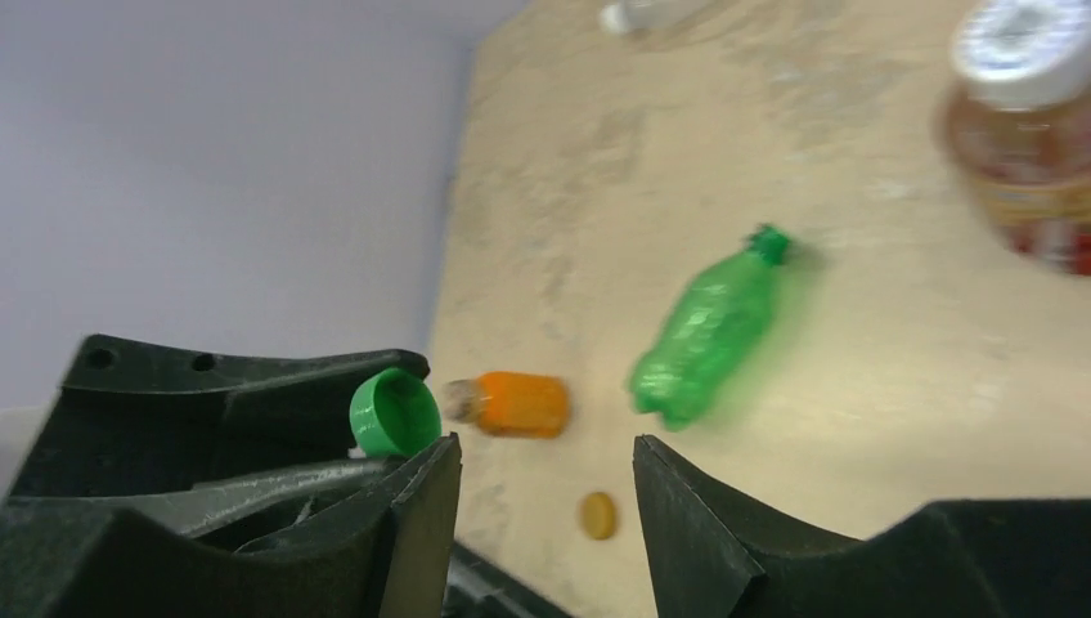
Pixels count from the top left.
> Would light from a torch held at the cap near (391,408) have to travel right or left across the picture to reach the bottle near (717,322)?
right
> If I poke the right side of the cap near (391,408), as seen in the image, does it move closer to the bottle near (717,322)?
no
> If a point cloud filter discards everything beyond a cutoff distance, which of the cap near (391,408) or the bottle near (717,322) could survive while the other is cut?
the cap
